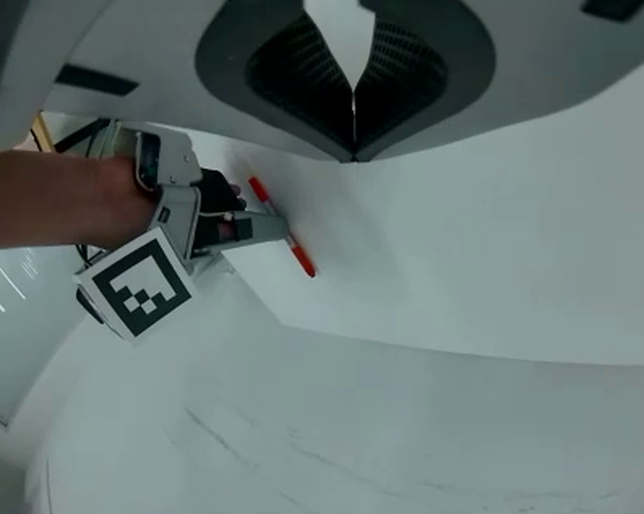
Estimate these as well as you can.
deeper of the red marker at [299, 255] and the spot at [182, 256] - The red marker at [299, 255]
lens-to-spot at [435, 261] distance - 21.9 cm
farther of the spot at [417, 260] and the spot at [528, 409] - The spot at [528, 409]
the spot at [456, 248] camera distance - 19.7 cm
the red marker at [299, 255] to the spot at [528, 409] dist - 48.9 cm
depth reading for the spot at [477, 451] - 29.9 cm
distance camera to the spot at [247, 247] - 37.6 cm
